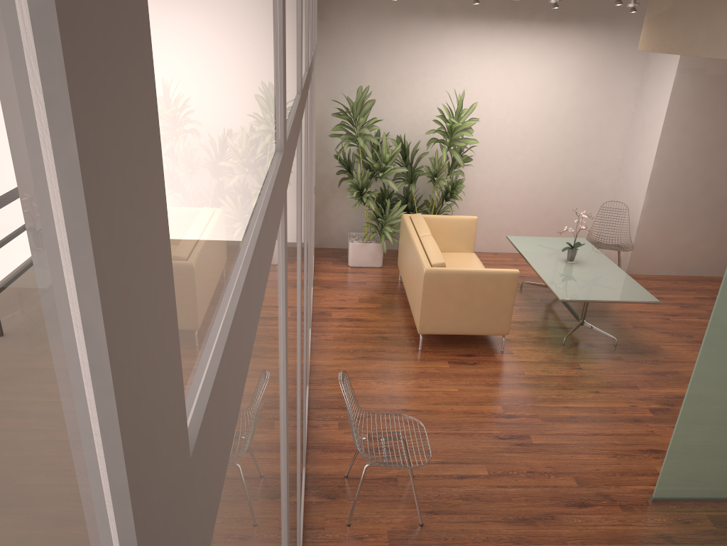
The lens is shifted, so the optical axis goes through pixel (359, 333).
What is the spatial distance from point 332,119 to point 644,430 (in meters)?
5.04

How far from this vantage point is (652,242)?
7.77 metres

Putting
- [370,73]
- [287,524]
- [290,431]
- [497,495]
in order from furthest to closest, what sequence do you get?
[370,73] > [497,495] > [290,431] > [287,524]

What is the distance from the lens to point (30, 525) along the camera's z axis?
17 cm

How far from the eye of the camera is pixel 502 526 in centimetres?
383

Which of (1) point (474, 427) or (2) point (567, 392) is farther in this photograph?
(2) point (567, 392)

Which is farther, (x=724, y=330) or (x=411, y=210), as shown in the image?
(x=411, y=210)

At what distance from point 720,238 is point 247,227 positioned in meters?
8.56

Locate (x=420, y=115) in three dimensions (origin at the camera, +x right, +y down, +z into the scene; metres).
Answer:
(0.75, -2.66, 7.65)

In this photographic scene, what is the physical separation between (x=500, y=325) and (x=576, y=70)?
3.76 m

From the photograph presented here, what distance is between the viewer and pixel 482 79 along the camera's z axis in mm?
7502

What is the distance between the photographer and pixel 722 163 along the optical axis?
24.2ft

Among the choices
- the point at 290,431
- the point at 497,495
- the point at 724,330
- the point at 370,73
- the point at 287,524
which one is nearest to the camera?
the point at 287,524

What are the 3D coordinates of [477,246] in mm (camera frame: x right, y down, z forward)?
(1597, -1179, 8442)

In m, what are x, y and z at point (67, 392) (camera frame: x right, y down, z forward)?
(-0.09, 0.02, 0.20)

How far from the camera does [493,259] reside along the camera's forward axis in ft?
27.0

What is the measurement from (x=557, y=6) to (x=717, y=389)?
4526 mm

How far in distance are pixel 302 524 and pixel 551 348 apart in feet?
11.1

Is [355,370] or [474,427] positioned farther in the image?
[355,370]

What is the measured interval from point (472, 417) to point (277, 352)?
3.86 m

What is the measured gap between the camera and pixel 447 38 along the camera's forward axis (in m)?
7.29

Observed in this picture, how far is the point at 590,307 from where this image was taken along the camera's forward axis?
273 inches

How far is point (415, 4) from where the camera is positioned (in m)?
7.11
